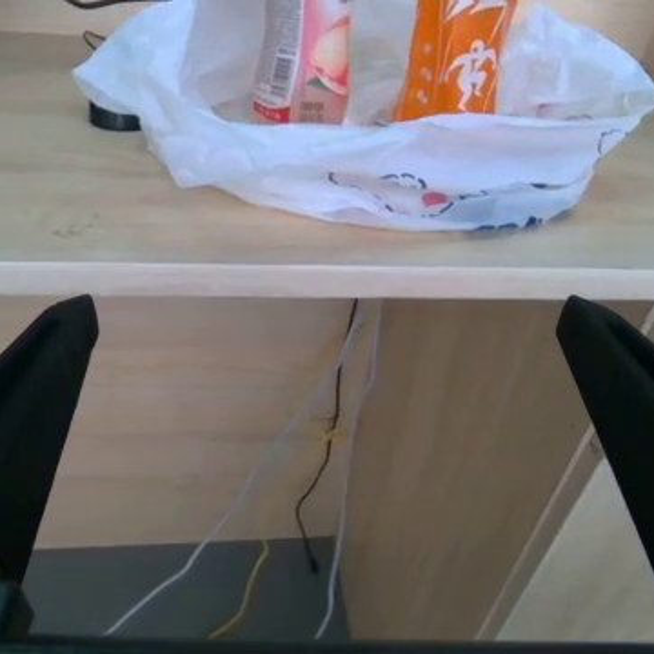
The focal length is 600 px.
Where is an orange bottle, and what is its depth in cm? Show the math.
Position in the image: (464, 26)
Edges: (412, 50), (499, 68)
Size in pixels = sqrt((499 - 412)**2 + (68 - 50)**2) = 89 px
Actual size ~ 5.4 cm
Depth = focal length * actual size / size in pixels = 600 * 5.4 / 89 = 36.4 cm
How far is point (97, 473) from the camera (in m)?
1.061
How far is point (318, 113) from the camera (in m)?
0.390
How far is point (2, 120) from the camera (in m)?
0.425
